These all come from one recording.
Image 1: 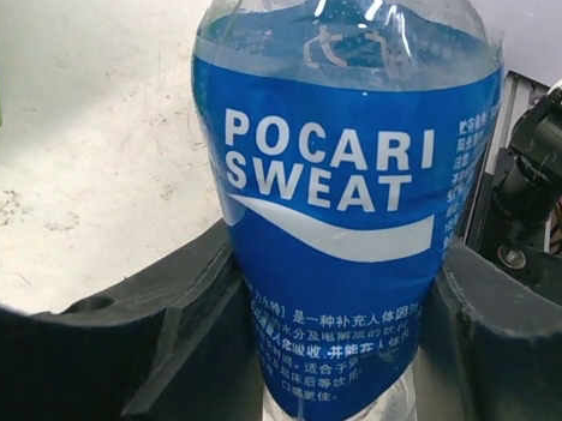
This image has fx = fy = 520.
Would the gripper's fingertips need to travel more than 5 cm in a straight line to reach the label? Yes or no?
Yes

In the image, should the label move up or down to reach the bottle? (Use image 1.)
up

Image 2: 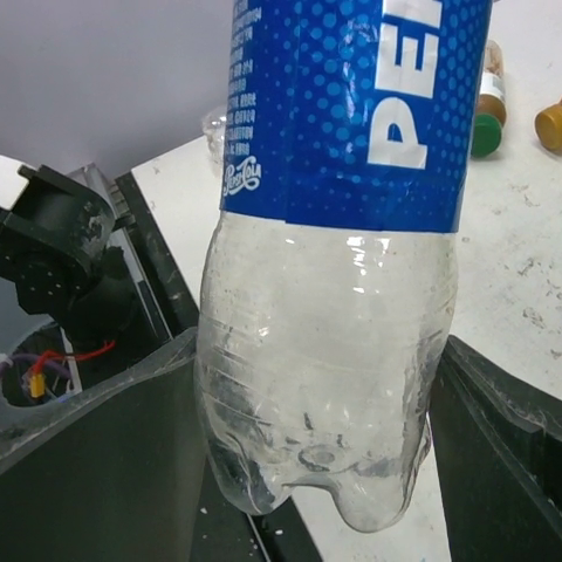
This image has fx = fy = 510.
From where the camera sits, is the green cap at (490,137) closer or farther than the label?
farther

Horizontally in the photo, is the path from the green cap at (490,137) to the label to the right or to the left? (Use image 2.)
left

